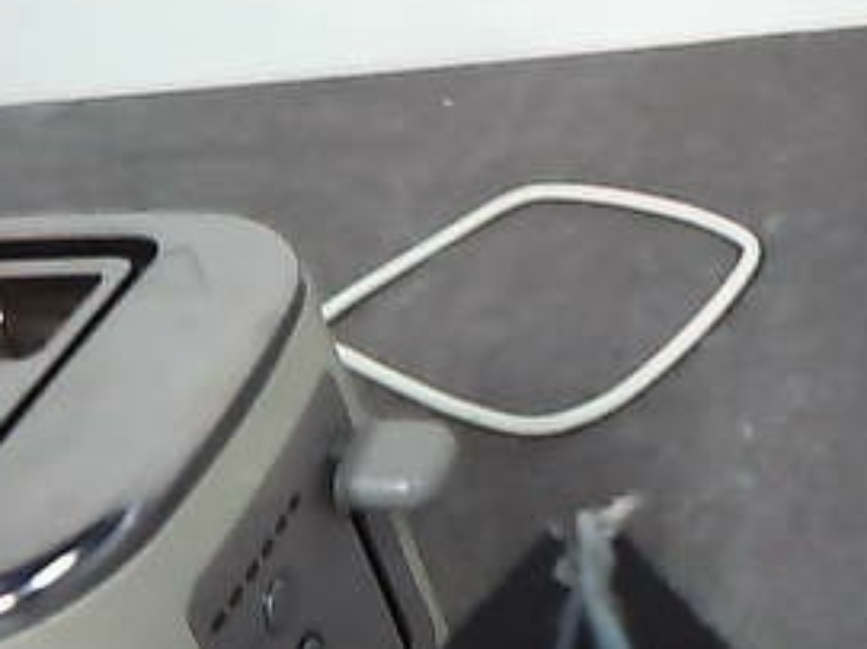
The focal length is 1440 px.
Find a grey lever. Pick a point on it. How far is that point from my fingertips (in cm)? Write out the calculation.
Where the fingertips would meet: pixel (606, 558), depth ~ 13.4 cm
Grey lever: pixel (395, 458), depth ~ 36.4 cm
Ahead = object depth - fingertip depth = 36.4 - 13.4 = 23.0 cm
Right of the fingertips ~ -5.4 cm
Down from the fingertips ~ 1.9 cm
Distance = sqrt(ahead**2 + right**2 + down**2) = sqrt(23.0**2 + (-5.4)**2 + 1.9**2) = 23.7 cm
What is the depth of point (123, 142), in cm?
87.1
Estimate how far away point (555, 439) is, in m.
0.569
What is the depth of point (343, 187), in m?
0.773
